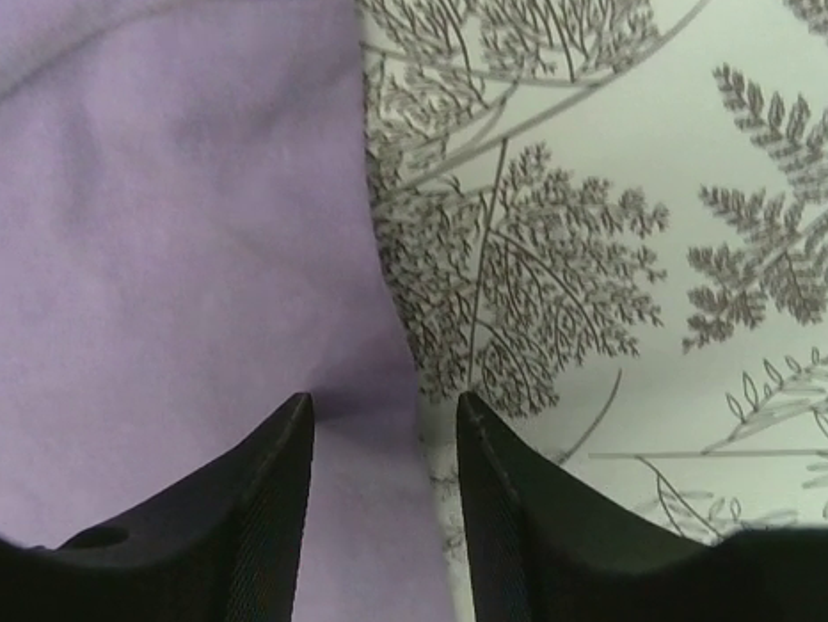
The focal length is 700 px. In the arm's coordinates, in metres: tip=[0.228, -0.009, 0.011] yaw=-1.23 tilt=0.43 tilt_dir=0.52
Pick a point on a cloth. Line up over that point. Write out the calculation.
Cloth: at (98, 247)
Spot straight below the gripper: (384, 400)
Gap right in the image ~ -0.057 m
Gap up in the image ~ 0.033 m
Image right, in the arm's axes = (cos(yaw), sin(yaw)) = (cos(-1.23), sin(-1.23)) = (0.334, -0.942)
Image up, in the arm's axes = (-sin(yaw), cos(yaw)) = (0.942, 0.334)
Move = gap right * image right + gap up * image up = -0.057 * (0.334, -0.942) + 0.033 * (0.942, 0.334) = (0.012, 0.065) m
Goal = tip + move = (0.228, -0.009) + (0.012, 0.065) = (0.240, 0.056) m
Length of the move = sqrt(0.012**2 + 0.065**2) = 0.066 m
Lined up before the move (within 0.02 m)? 0.066 >= 0.02, so no
